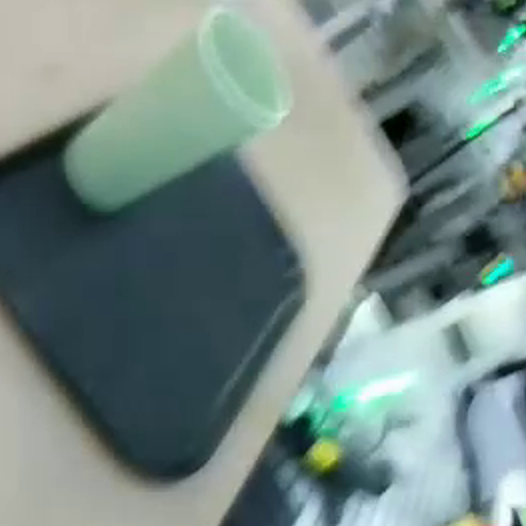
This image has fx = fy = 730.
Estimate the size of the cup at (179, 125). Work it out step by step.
Real size: about 18.2 cm
Edge pixels: (91, 207), (269, 44)
Apparent size = sqrt((269 - 91)^2 + (207 - 44)^2) = 241 px
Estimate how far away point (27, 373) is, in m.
0.444
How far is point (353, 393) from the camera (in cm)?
97.9
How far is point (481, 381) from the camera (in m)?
0.960
